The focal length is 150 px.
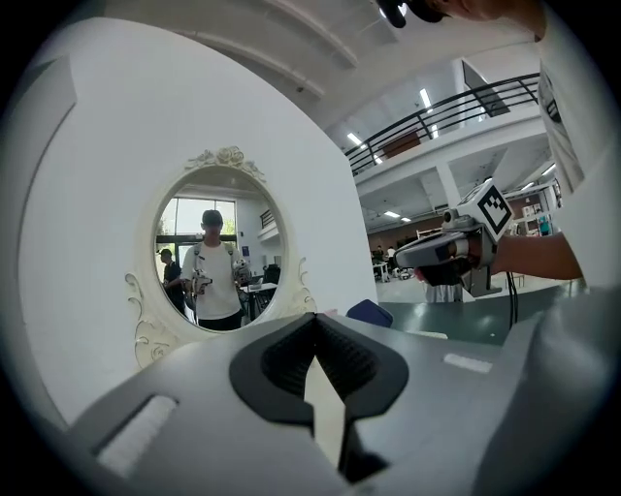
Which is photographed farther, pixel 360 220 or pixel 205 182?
pixel 360 220

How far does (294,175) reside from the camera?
27.13 inches

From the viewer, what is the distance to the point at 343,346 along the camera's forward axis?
7.5cm

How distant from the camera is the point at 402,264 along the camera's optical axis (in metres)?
0.19

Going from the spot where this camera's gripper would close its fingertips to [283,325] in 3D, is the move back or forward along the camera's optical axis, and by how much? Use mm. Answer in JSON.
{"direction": "back", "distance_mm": 22}

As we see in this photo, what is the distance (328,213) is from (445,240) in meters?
0.71

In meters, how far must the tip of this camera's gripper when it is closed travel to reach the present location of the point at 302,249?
0.53

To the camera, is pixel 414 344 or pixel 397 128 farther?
pixel 397 128

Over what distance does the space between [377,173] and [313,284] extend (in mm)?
2946

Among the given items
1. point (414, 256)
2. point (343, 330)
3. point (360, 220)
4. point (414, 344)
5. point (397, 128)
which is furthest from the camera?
point (397, 128)

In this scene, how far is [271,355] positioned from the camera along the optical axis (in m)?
0.06

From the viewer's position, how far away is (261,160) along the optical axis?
557 millimetres

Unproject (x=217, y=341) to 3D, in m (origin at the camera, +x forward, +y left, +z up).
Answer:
(0.063, 0.051, -0.052)

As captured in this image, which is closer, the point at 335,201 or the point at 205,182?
the point at 205,182

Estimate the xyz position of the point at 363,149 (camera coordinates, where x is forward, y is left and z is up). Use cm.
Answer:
(300.6, -122.4, 231.2)

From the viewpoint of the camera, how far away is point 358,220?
1123 millimetres

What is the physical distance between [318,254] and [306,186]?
1.189 ft

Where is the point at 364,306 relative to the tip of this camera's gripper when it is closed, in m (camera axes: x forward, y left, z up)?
(0.813, -0.349, -0.357)

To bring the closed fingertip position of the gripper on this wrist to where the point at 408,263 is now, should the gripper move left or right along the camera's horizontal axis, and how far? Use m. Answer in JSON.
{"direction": "right", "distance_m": 0.124}

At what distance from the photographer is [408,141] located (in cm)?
232.5

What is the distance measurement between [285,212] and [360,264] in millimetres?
675

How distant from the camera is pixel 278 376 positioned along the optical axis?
6.4cm

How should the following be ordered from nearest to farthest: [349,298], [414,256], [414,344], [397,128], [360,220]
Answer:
[414,344] → [414,256] → [349,298] → [360,220] → [397,128]

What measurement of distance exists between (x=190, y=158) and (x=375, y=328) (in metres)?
0.62

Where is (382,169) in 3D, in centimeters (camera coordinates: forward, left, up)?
(257.6, -142.4, 156.3)

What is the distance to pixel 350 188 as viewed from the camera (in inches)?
45.19

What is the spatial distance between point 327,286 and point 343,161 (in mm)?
1082
